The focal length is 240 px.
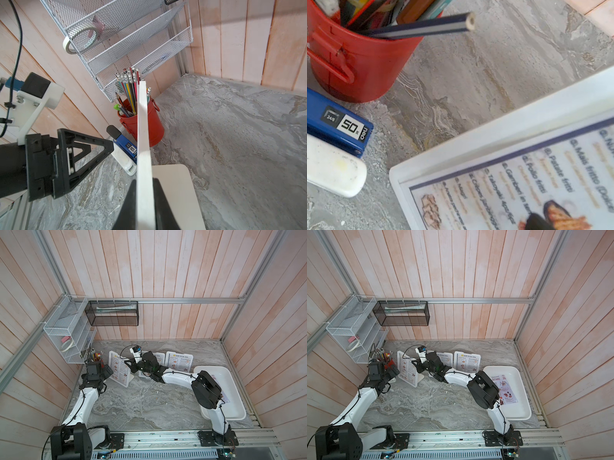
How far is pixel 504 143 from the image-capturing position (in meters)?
0.156

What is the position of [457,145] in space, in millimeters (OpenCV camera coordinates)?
(-4, 19, 170)

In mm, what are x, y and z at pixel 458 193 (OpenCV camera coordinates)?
(-4, 49, 175)

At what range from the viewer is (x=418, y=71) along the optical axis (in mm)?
268

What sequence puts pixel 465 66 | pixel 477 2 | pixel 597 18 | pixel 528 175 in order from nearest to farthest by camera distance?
pixel 528 175, pixel 465 66, pixel 477 2, pixel 597 18

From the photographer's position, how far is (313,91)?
0.556ft

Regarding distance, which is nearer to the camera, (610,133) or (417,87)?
(610,133)

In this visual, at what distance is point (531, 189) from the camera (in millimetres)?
154

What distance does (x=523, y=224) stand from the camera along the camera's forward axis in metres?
0.161

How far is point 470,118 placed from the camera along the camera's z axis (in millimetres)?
287

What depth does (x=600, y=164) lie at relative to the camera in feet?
0.440

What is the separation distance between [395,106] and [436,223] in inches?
4.37

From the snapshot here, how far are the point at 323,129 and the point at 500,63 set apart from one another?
23.1 cm

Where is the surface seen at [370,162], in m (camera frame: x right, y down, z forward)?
(-0.085, 0.042, 0.221)

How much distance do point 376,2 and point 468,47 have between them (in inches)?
7.97

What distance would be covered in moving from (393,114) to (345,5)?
11.3 cm

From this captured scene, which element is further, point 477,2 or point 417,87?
point 477,2

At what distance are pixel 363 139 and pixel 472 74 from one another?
0.517 ft

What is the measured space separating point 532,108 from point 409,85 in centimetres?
14.9

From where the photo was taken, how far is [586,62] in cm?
40.9

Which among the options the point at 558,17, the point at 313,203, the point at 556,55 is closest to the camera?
the point at 313,203

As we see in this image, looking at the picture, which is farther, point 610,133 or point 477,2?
point 477,2

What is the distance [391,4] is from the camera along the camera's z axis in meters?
0.146
